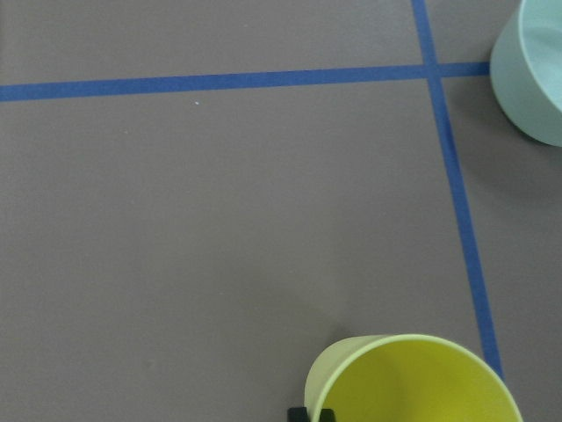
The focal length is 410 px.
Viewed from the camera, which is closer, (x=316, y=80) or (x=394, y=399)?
(x=394, y=399)

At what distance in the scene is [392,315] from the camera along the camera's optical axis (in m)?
0.242

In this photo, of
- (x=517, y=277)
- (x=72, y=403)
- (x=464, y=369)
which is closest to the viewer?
(x=464, y=369)

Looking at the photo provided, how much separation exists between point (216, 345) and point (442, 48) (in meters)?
0.245

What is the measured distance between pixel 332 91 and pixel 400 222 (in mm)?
95

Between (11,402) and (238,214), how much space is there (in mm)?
149

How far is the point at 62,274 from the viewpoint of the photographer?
218 millimetres

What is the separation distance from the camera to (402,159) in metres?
0.263

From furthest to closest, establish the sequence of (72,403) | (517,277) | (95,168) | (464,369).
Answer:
1. (517,277)
2. (95,168)
3. (72,403)
4. (464,369)

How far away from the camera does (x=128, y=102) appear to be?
0.794 feet

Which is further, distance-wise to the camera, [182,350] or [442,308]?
[442,308]

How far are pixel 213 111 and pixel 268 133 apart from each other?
0.036m

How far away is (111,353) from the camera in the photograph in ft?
0.704

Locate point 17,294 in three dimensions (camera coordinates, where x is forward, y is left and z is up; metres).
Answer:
(0.213, 0.138, -0.043)

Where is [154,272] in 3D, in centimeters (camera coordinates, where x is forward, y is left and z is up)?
(22.6, 7.0, -3.2)

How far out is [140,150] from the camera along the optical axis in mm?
238

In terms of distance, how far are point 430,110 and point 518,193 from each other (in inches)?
3.16

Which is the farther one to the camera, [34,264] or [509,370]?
[509,370]

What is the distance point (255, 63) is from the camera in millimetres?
260

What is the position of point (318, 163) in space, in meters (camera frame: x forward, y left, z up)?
(0.253, -0.023, 0.031)

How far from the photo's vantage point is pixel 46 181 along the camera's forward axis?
22.6 centimetres

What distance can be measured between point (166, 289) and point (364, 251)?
11.7 centimetres

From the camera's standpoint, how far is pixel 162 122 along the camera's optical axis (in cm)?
24.3
